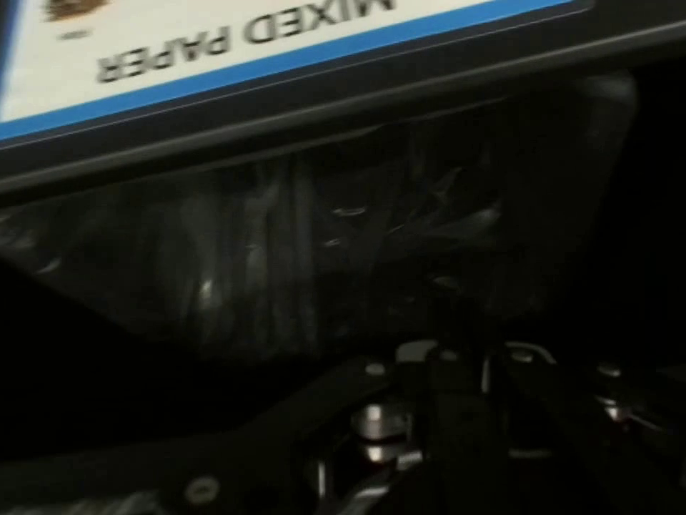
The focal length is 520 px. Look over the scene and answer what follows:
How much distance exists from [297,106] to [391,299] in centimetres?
39.6

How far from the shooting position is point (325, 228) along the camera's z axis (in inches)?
24.21

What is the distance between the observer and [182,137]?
234 millimetres

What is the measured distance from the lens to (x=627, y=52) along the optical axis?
0.21m

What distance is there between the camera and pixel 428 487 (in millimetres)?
84

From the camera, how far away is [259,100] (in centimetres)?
23.2

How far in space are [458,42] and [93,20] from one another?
19.4 centimetres

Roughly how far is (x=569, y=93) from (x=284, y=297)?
16.52 inches

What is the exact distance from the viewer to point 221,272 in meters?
0.58

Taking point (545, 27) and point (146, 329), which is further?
point (146, 329)

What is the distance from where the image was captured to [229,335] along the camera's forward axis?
0.58m

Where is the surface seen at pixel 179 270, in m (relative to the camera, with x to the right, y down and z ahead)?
(-0.161, 0.013, 0.522)

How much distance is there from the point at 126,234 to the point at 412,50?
1.048ft

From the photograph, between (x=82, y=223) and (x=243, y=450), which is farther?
(x=82, y=223)

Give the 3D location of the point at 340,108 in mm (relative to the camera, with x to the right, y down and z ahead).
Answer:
(-1, -64, 224)

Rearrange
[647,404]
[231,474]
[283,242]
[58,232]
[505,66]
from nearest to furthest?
1. [231,474]
2. [647,404]
3. [505,66]
4. [58,232]
5. [283,242]

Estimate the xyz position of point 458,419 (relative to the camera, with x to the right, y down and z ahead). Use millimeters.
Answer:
(21, 29, 95)

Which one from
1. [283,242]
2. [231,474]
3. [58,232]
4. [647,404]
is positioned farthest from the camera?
[283,242]

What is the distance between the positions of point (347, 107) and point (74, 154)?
0.13 meters

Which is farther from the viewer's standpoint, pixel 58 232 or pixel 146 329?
pixel 146 329

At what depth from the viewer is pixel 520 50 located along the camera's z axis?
21.3 cm

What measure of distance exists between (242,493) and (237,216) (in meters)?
0.54

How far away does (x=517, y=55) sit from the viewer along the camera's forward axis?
0.21 metres
